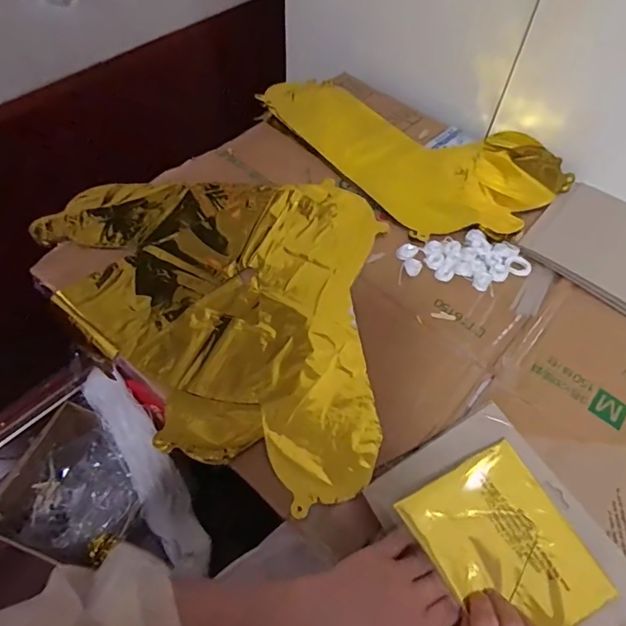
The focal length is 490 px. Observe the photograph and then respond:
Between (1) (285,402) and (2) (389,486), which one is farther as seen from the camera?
(1) (285,402)

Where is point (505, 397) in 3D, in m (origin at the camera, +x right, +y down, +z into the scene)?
(0.197, 0.086, 0.500)

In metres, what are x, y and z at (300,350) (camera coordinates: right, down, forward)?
(-0.014, 0.040, 0.518)

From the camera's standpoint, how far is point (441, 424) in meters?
0.48

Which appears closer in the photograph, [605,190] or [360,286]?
[360,286]

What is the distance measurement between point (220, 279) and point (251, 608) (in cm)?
33.3

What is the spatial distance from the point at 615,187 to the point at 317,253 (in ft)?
1.42

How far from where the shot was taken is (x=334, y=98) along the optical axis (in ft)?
2.55

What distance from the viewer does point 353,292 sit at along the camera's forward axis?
56.2 centimetres

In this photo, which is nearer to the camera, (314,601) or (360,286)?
(314,601)

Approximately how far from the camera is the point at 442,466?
0.45 meters

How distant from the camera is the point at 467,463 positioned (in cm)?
44.9

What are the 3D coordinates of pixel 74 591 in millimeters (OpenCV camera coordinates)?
(-173, 203, 356)

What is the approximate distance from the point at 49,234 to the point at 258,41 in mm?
635

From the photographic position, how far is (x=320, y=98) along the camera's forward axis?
2.544ft

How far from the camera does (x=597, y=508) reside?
17.61 inches

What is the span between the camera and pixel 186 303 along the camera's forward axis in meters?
0.55

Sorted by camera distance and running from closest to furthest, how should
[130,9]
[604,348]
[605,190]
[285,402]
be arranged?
[285,402] < [604,348] < [605,190] < [130,9]

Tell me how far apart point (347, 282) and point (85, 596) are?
0.38 metres

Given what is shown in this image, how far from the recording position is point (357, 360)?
51.6 cm

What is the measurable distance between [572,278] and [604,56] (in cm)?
26.9

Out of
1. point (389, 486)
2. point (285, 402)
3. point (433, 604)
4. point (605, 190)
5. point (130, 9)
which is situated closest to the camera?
point (433, 604)

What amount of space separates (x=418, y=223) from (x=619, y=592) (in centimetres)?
42.5
